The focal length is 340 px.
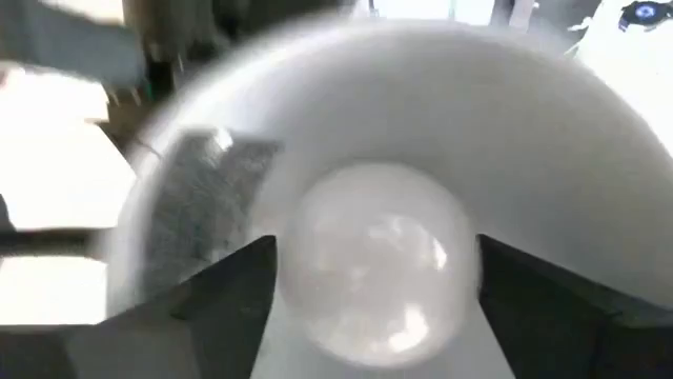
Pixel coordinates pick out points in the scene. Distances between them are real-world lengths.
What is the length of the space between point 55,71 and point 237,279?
6.4cm

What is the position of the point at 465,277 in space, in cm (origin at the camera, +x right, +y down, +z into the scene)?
(3.6, 2.5, 10.0)

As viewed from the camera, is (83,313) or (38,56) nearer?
(38,56)

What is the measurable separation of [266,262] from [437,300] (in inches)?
1.95

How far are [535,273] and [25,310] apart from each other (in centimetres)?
36.8

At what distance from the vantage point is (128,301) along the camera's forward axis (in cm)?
7.8

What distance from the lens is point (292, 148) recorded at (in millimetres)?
109

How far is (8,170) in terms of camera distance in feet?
0.88

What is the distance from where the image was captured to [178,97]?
12.4 centimetres

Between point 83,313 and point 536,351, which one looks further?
point 83,313

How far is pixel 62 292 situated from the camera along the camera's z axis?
0.993 feet

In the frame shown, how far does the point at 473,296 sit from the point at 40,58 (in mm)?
126

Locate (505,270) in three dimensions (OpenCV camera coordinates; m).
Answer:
(0.041, 0.020, 0.085)

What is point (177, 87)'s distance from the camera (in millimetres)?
124

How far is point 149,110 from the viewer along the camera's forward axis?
4.87 inches

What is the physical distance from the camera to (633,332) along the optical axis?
0.05 metres
